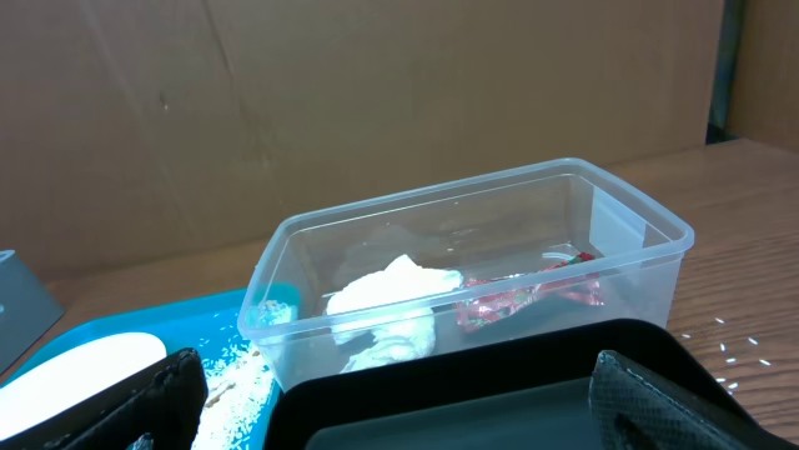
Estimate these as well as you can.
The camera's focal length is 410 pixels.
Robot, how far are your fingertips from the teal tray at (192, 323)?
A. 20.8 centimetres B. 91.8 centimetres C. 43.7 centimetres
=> C. 43.7 centimetres
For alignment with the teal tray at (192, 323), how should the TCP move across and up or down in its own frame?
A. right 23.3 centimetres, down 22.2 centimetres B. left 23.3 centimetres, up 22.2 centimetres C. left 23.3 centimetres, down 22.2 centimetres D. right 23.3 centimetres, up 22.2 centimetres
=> C. left 23.3 centimetres, down 22.2 centimetres
